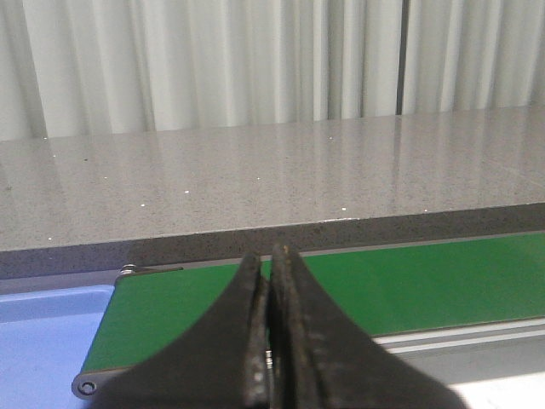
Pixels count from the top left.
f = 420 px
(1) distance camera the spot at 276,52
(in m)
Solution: 1.097 m.
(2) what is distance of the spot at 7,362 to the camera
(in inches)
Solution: 18.6 in.
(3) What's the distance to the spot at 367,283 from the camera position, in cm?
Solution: 46.2 cm.
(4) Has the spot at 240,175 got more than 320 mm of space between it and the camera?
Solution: Yep.
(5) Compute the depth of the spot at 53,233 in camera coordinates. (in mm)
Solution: 565 mm.
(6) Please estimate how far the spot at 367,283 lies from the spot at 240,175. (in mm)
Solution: 361 mm.
